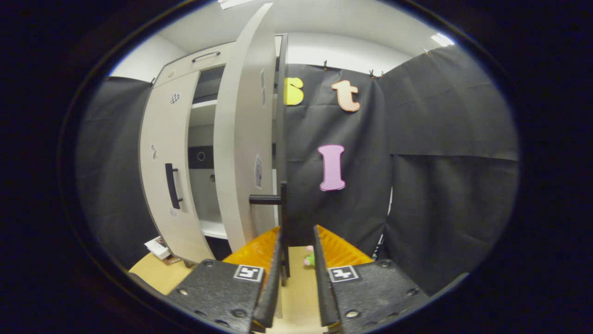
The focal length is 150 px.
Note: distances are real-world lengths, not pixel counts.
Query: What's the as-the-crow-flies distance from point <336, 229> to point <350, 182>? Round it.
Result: 30 cm.
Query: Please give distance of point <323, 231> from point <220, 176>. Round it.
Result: 10 cm.
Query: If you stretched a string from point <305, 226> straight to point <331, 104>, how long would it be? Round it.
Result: 71 cm.
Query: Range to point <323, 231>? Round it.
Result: 13 cm.
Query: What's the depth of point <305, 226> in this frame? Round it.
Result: 76 cm.
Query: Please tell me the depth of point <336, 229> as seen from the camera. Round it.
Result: 78 cm.
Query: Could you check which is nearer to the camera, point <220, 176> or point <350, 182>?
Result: Point <220, 176>.
